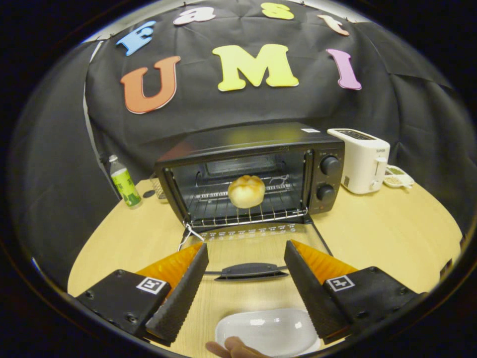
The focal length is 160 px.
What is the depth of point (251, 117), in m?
0.583
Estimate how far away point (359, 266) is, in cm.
20.3
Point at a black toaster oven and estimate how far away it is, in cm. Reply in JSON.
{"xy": [282, 152], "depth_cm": 24.3}
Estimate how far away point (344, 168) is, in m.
0.394
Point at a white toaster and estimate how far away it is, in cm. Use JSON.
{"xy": [366, 154], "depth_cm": 30.2}
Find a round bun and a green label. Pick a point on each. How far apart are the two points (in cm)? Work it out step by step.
Round bun: at (247, 188), depth ≈ 27.3 cm
Green label: at (121, 178), depth ≈ 38.5 cm
Gap in the image plane ≈ 37.9 cm
Depth gap = 38.5 - 27.3 = 11.2 cm
Total distance = √(gap in the image plane² + depth gap²) = √(37.9² + 11.2²) = 39.5 cm
